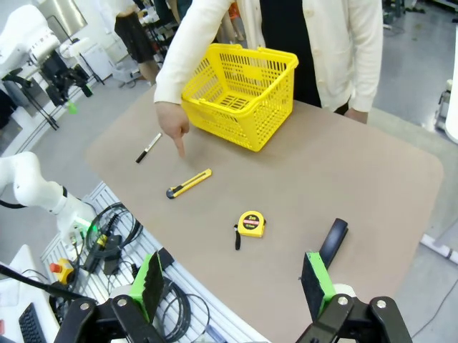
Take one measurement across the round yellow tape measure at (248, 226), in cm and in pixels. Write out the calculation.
Physical size ≈ 7.4 cm
Edge pixels: (236, 234), (264, 218)
Size in pixels = √((264 − 236)² + (234 − 218)²) = 32 px
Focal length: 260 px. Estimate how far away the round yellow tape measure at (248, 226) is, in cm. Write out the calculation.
Distance from the camera = focal length × physical size / size in pixels = 260 × 7.4 / 32 = 60.1 cm
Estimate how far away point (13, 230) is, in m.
2.377
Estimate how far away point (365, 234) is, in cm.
50.2
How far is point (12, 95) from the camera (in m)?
2.786
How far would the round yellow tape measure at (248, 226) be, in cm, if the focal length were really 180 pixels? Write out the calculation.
Distance from the camera = focal length × physical size / size in pixels = 180 × 7.4 / 32 = 41.6 cm
